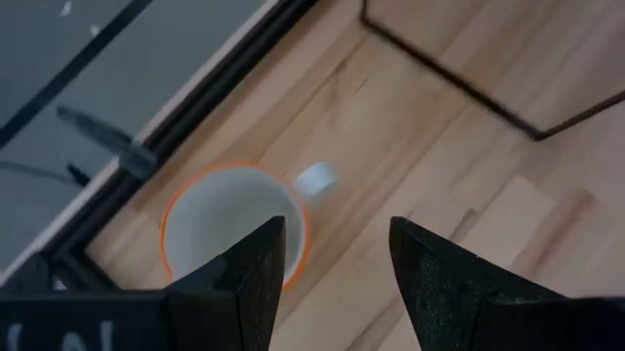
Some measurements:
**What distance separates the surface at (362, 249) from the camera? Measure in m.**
0.267

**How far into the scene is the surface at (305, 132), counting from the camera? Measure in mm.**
286

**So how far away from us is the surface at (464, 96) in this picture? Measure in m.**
0.288

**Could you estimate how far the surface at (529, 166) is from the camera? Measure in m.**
0.275

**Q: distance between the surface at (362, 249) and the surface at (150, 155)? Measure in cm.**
19.8

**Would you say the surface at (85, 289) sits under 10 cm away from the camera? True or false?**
False.

